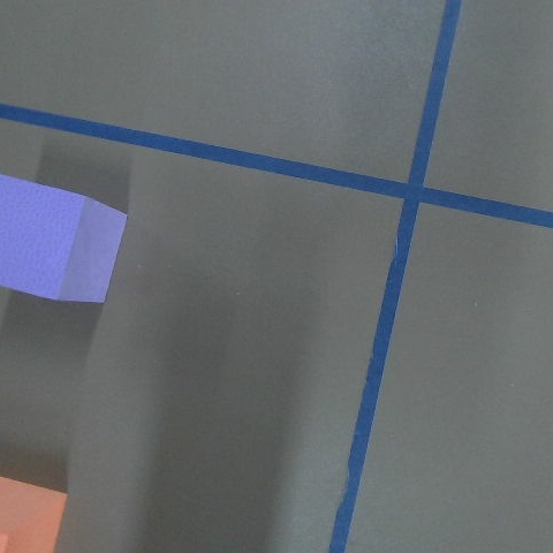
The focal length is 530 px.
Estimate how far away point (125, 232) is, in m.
0.354
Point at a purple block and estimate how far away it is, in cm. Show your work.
Location: (40, 241)
Edges: (28, 293), (56, 188)
Apparent size = √((56 - 28)² + (293 - 188)²) = 109 px
Physical size ≈ 6.0 cm
Depth = focal length × physical size / apparent size = 530 × 6.0 / 109 = 29.2 cm
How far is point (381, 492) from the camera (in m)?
0.338
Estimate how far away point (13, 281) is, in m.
0.292
